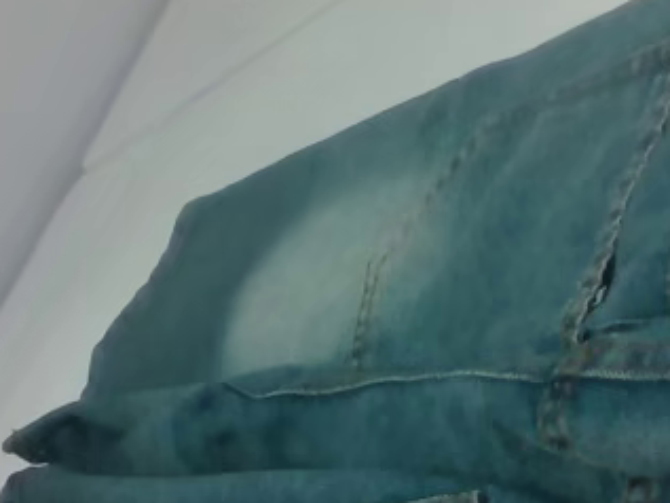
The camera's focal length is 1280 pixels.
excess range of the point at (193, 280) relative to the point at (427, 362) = 9.1 in
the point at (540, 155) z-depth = 16.2 in
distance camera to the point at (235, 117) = 29.4 in
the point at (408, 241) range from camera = 18.0 in
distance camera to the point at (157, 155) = 33.1 in
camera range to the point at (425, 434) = 13.6 in
